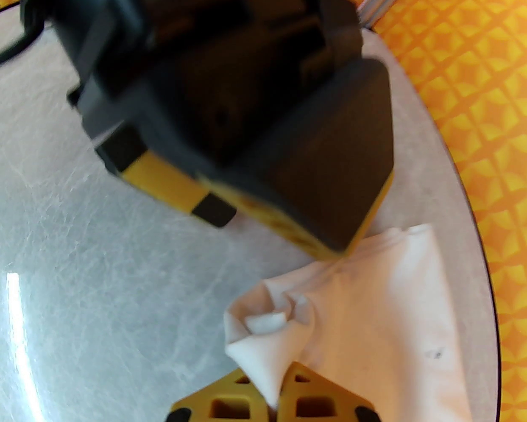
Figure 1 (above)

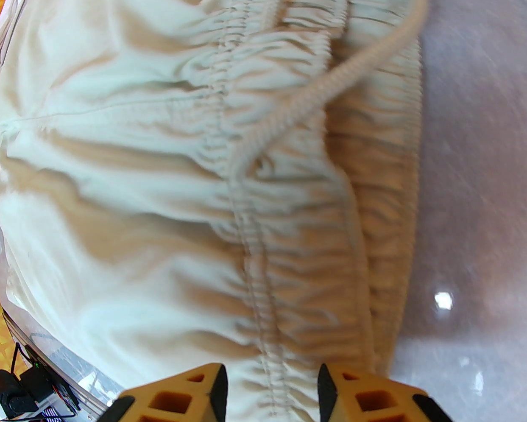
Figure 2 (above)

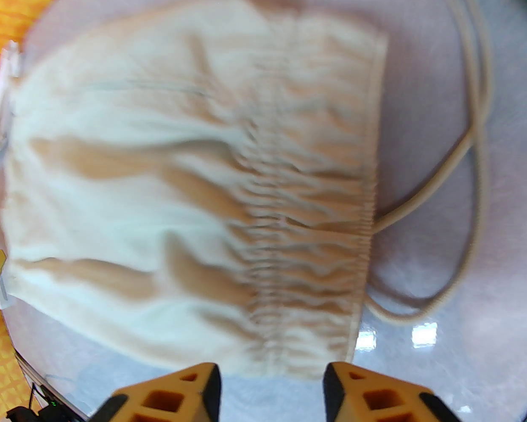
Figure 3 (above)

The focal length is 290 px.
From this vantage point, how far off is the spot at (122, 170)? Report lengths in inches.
6.1 in
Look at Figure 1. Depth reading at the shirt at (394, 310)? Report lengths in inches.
7.6 in
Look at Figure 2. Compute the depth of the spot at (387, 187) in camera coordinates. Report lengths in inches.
3.5 in
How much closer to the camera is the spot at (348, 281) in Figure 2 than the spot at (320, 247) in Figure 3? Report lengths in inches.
1.4 in
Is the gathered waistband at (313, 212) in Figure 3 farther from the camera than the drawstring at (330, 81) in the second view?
yes
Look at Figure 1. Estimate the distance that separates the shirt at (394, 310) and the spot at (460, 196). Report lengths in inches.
9.7 in
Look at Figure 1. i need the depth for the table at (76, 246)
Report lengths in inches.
5.4 in
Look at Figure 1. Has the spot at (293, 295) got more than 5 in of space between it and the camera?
yes
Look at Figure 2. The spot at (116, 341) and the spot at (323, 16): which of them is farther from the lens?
the spot at (116, 341)
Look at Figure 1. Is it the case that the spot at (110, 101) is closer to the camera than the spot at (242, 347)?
yes
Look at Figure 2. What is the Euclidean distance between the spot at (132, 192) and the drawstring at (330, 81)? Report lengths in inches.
3.8 in
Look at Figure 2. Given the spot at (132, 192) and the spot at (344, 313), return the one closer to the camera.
the spot at (344, 313)
